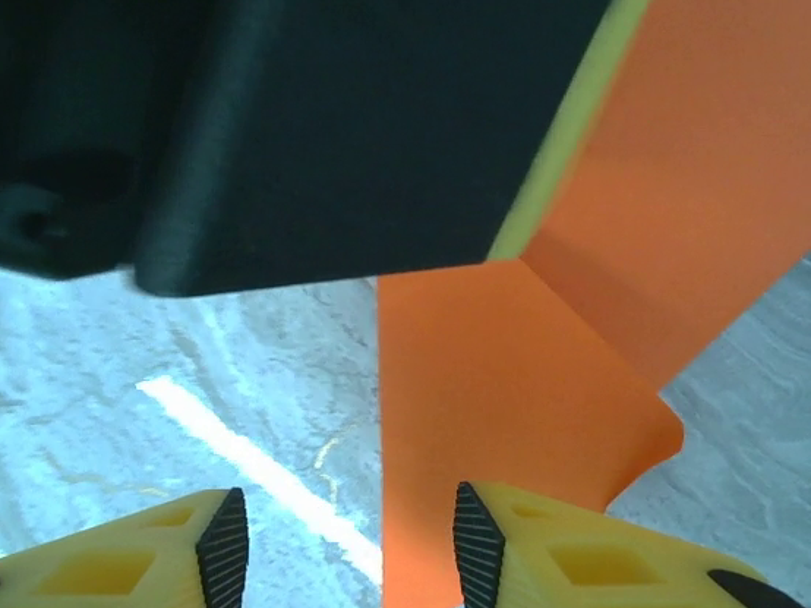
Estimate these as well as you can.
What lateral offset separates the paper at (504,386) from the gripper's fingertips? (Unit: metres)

right by 0.040

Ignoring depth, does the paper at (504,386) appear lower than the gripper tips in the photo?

no

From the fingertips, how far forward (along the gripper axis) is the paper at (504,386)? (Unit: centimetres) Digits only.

5.2

